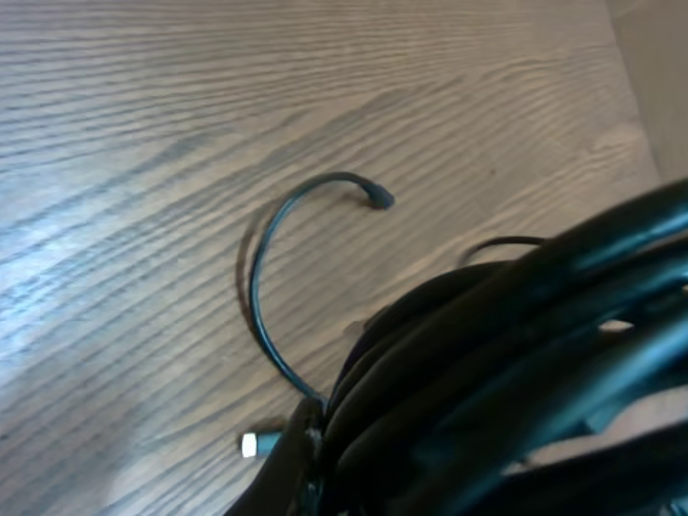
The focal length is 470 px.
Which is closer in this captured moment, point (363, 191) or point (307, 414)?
point (307, 414)

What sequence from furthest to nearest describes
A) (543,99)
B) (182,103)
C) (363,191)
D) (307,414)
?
(543,99)
(363,191)
(182,103)
(307,414)

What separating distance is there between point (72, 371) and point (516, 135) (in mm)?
417

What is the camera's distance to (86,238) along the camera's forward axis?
0.20m

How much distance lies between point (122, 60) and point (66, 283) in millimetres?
106

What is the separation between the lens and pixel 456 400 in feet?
0.23

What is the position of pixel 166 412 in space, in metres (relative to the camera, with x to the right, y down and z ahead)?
(-0.077, 0.068, 0.206)

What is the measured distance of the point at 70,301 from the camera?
19.0 cm

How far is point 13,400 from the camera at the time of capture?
17.3 centimetres

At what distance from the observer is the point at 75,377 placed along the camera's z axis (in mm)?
187

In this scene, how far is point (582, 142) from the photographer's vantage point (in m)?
0.56

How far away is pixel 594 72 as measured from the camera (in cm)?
62.6

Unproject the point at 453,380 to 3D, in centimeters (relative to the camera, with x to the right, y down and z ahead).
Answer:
(1.7, 1.9, 7.1)

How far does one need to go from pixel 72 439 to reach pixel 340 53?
0.867 feet

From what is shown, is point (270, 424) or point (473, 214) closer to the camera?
point (270, 424)

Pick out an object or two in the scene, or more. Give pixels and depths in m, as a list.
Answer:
- wood table [76, 172]: 0.199 m
- small silver-tipped plug [254, 445]: 0.228 m

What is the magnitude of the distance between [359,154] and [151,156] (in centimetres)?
13.4

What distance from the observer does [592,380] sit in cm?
6.3
